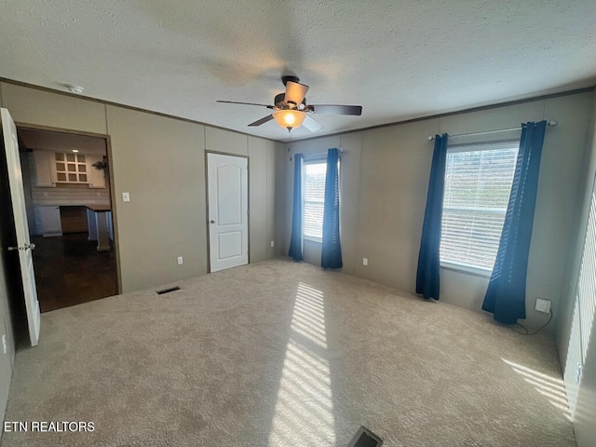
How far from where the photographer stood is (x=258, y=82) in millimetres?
2332

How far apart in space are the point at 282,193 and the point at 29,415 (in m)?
4.28

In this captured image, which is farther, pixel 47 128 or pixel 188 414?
pixel 47 128

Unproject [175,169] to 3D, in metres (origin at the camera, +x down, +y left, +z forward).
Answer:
(-0.81, 1.81, 3.64)

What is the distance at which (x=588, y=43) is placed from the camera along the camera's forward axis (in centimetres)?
163

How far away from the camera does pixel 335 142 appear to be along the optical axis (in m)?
4.25

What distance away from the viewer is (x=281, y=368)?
2.00 metres

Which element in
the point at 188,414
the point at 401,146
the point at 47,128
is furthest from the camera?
the point at 401,146

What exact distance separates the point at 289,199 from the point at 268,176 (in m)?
0.63

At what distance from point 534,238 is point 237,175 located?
4.14 metres

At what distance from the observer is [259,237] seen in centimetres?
495

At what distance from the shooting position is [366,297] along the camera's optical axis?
339 centimetres

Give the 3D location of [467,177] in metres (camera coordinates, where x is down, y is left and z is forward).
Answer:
(-0.56, -2.08, 3.01)

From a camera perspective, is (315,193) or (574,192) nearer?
(574,192)

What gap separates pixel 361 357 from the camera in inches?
84.7

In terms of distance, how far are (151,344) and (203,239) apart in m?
2.02

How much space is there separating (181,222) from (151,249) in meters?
0.56

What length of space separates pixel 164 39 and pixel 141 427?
250 cm

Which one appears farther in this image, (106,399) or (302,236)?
(302,236)

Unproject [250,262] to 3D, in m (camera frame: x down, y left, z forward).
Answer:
(0.76, 0.92, 4.84)

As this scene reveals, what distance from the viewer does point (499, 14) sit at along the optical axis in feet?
4.65

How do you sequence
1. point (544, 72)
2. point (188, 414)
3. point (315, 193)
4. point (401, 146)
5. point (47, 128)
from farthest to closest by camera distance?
point (315, 193), point (401, 146), point (47, 128), point (544, 72), point (188, 414)

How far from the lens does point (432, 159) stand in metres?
3.18
